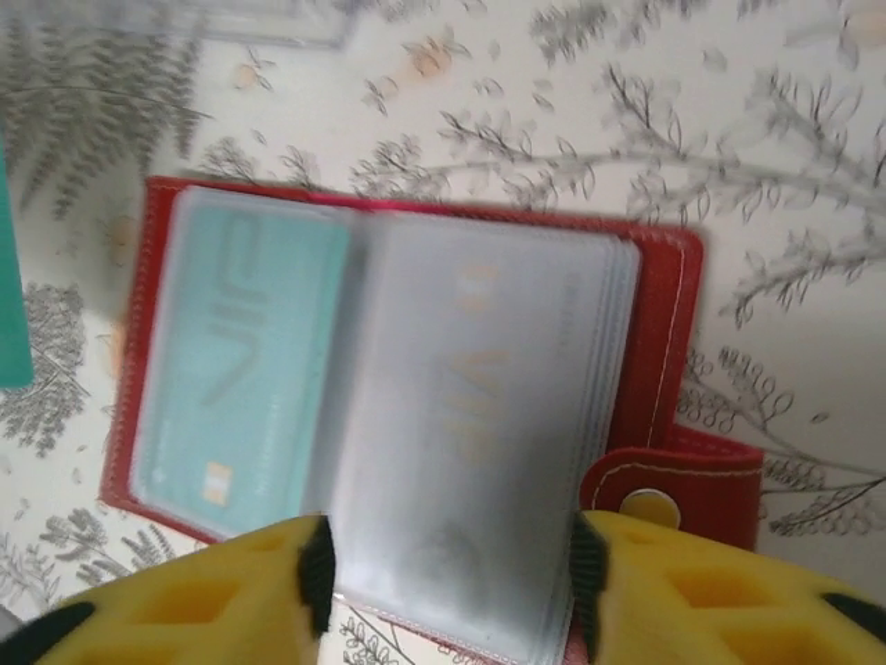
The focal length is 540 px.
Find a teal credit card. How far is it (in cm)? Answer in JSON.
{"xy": [17, 367], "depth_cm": 14.4}
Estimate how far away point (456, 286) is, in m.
0.124
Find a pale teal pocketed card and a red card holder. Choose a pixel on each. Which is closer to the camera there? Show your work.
Pale teal pocketed card: at (254, 269), depth ~ 14.6 cm
Red card holder: at (706, 474), depth ~ 8.9 cm
Depths: 8.9 < 14.6
Closer to the camera: red card holder
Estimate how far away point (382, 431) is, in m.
0.129
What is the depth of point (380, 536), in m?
0.128
